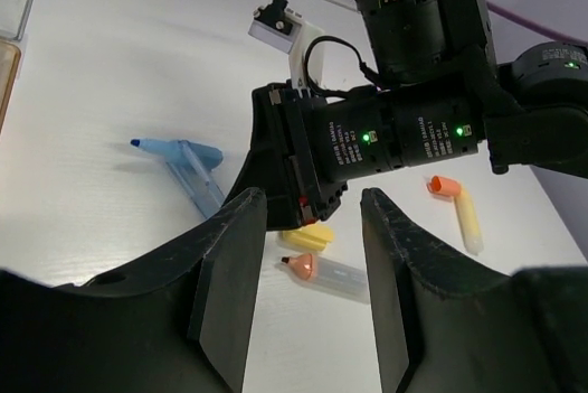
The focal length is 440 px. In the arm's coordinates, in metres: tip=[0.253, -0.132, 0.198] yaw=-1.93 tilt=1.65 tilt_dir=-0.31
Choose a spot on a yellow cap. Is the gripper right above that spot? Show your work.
Yellow cap: at (312, 236)
Where the gripper would land: (145, 361)
Offset right in the picture ≈ 0.107 m
Offset up in the picture ≈ 0.119 m
Picture right, in the arm's axes = (cos(yaw), sin(yaw)) = (cos(-1.93), sin(-1.93)) = (-0.352, -0.936)
Picture up, in the arm's axes = (-sin(yaw), cos(yaw)) = (0.936, -0.352)
Move = offset right · picture right + offset up · picture up = 0.107 · (-0.352, -0.936) + 0.119 · (0.936, -0.352) = (0.074, -0.142) m
New position = tip + move = (0.253, -0.132) + (0.074, -0.142) = (0.327, -0.274) m
Length of the move = √(0.074² + (-0.142)²) = 0.160 m
Lined up (within 0.02 m)? 0.160 ≥ 0.02, so no
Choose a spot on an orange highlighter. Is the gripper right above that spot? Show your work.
Orange highlighter: at (442, 186)
Where the gripper would land: (145, 361)
Offset right in the picture ≈ 0.296 m
Offset up in the picture ≈ 0.259 m
Picture right, in the arm's axes = (cos(yaw), sin(yaw)) = (cos(-1.93), sin(-1.93)) = (-0.352, -0.936)
Picture up, in the arm's axes = (-sin(yaw), cos(yaw)) = (0.936, -0.352)
Move = offset right · picture right + offset up · picture up = 0.296 · (-0.352, -0.936) + 0.259 · (0.936, -0.352) = (0.138, -0.368) m
New position = tip + move = (0.253, -0.132) + (0.138, -0.368) = (0.391, -0.500) m
Length of the move = √(0.138² + (-0.368)²) = 0.393 m
Lined up (within 0.02 m)? 0.393 ≥ 0.02, so no
